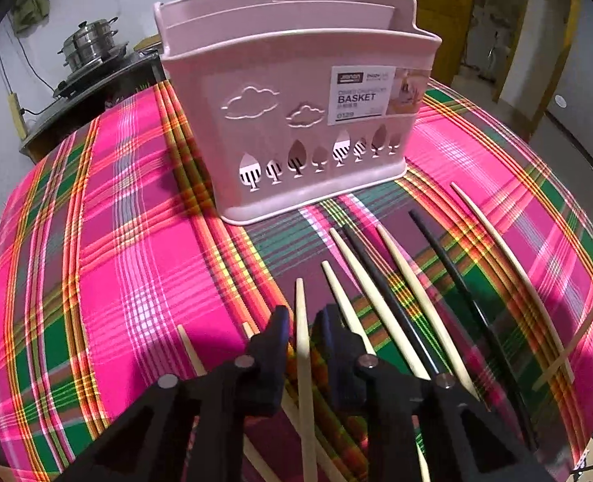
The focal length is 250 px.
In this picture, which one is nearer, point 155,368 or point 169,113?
point 155,368

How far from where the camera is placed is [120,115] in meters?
0.283

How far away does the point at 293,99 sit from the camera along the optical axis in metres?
0.103

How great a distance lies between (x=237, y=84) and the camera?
0.287ft

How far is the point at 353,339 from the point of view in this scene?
0.090m

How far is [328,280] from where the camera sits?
13.3 centimetres

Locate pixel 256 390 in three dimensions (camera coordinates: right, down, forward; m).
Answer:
(-0.012, 0.045, 0.066)

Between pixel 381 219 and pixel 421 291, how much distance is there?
53 mm

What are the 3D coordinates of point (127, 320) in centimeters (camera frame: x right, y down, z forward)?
(-10.3, 4.7, 12.3)

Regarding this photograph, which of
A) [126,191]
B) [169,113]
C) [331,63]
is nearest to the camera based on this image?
[331,63]

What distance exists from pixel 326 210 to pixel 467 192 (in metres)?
0.119

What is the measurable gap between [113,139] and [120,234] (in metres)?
0.179

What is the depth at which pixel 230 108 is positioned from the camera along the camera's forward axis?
3.79 inches

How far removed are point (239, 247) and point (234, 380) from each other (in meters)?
0.091

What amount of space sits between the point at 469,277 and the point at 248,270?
0.134 m

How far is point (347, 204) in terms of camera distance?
0.162 m

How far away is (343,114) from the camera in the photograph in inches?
4.66

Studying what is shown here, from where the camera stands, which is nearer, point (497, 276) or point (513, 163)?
point (497, 276)

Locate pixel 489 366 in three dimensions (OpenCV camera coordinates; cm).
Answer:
(11.0, 7.1, 9.9)

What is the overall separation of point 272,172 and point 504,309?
167 mm

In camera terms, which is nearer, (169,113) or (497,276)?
(497,276)

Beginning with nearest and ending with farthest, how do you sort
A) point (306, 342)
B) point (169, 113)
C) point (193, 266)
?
point (306, 342)
point (193, 266)
point (169, 113)

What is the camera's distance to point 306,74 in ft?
0.306
